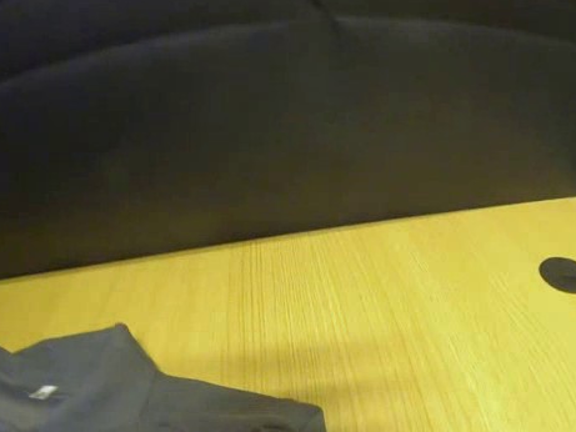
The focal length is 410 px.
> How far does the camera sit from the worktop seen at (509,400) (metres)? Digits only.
0.198
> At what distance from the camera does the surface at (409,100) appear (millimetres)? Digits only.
308
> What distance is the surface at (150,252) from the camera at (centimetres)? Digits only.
39.0
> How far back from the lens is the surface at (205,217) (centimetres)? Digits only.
36.7
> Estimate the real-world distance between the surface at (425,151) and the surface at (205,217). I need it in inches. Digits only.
8.4
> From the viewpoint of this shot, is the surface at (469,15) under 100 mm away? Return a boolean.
false
